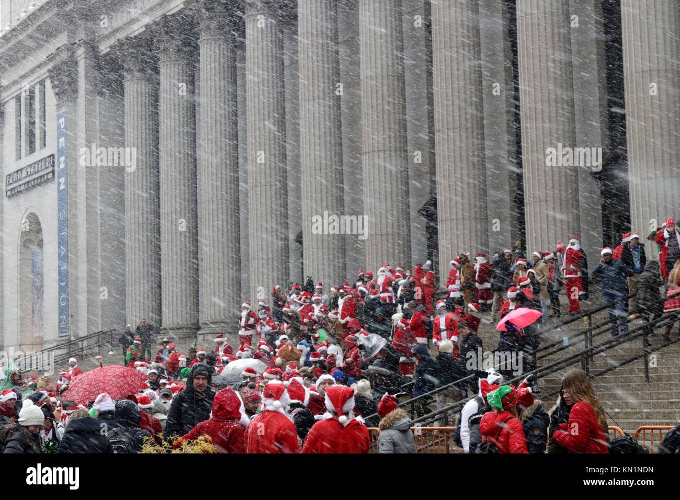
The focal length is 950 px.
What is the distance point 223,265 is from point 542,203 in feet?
59.6

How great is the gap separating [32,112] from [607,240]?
38.9 m

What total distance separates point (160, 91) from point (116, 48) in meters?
4.28

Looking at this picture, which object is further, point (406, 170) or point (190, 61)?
point (190, 61)

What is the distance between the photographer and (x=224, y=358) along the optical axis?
2206 cm

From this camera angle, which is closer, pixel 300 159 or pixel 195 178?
pixel 300 159

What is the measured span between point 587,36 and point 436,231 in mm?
9278

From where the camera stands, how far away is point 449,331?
1788cm

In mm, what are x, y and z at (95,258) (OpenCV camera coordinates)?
(-11962, 397, 46438)

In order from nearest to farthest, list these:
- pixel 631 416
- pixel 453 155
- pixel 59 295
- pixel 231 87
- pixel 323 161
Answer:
pixel 631 416
pixel 453 155
pixel 323 161
pixel 231 87
pixel 59 295

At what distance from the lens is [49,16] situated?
50.7 meters

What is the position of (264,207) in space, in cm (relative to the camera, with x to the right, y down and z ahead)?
(-286, -159, 3584)

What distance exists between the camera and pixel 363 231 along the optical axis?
31531 millimetres

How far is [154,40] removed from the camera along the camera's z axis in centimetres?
4425

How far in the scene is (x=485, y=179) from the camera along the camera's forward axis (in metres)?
27.1

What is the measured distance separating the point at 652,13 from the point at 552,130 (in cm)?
372

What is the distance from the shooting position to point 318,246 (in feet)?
105

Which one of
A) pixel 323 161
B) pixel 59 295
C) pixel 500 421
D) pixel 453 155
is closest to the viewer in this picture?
pixel 500 421

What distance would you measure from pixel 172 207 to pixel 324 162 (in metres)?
12.1

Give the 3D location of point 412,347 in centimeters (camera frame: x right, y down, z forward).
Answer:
(136, 182, 1773)

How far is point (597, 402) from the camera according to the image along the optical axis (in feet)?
24.8

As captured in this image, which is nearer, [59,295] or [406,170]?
[406,170]

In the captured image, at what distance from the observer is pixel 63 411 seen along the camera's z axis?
14.5 metres
